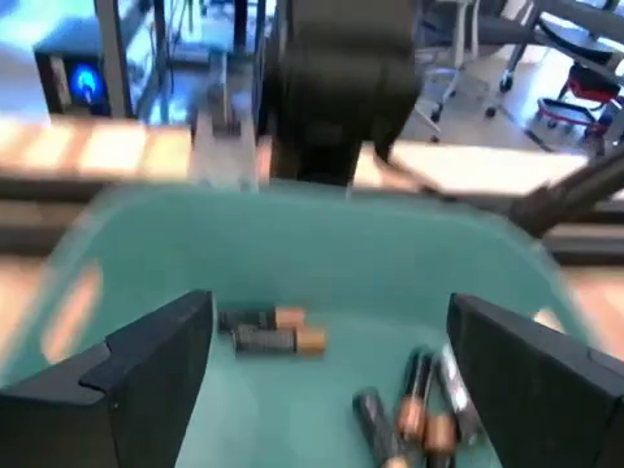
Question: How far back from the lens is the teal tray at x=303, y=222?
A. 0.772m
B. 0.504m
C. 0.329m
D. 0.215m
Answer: D

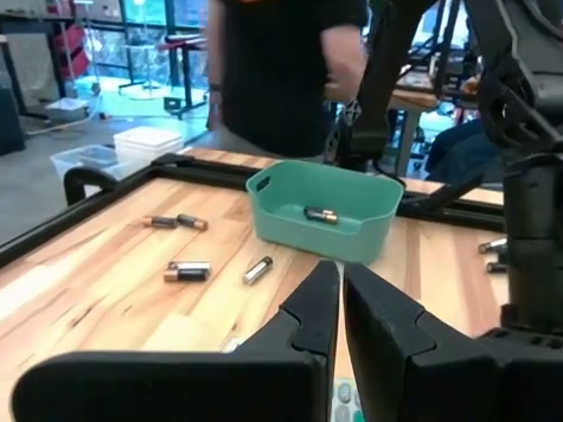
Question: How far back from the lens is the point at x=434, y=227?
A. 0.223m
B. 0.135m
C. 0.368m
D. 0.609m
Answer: D

